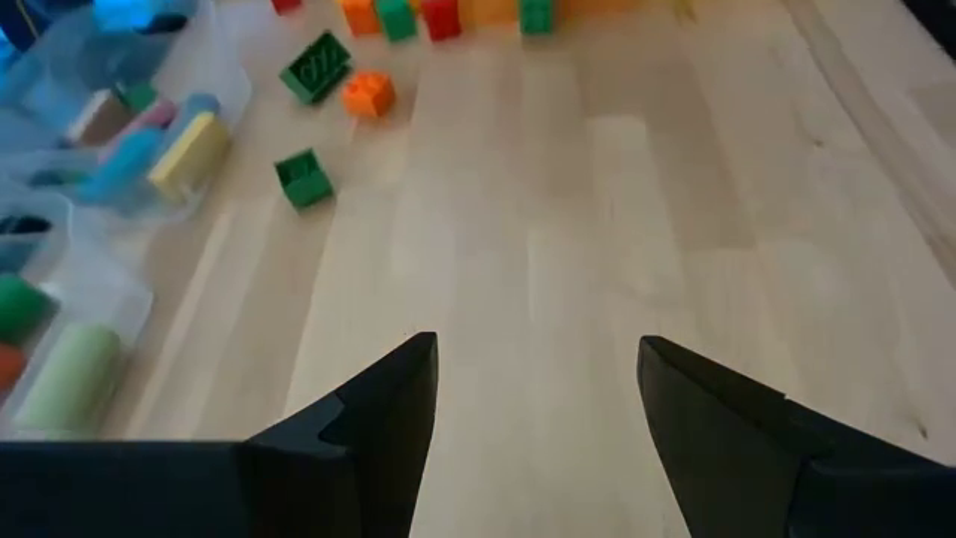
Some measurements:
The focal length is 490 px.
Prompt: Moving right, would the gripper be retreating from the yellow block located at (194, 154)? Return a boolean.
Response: True

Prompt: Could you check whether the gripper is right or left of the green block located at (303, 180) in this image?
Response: right

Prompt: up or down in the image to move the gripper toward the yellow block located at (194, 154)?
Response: up

